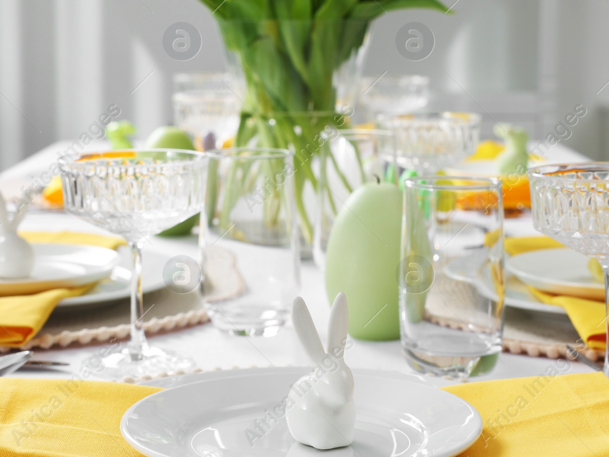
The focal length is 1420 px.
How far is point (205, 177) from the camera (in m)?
1.028
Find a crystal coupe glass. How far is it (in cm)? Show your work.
Pixel: (137, 218)
Endpoints: (133, 151), (141, 377)
Span in pixels = √((141 - 133)² + (377 - 151)²) = 226 px
Physical span ≈ 15.8 cm
Depth = focal length × physical span / span in pixels = 1420 × 15.8 / 226 = 99.3 cm
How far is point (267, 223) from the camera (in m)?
1.010
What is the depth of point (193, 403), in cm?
80.2
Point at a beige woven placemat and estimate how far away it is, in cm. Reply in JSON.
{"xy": [118, 313], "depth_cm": 107.3}
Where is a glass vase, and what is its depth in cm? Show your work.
Pixel: (297, 92)
Endpoints: (295, 21), (303, 255)
Span in pixels = √((303 - 295)² + (255 - 21)²) = 234 px
Physical span ≈ 20.3 cm
Depth = focal length × physical span / span in pixels = 1420 × 20.3 / 234 = 123.2 cm
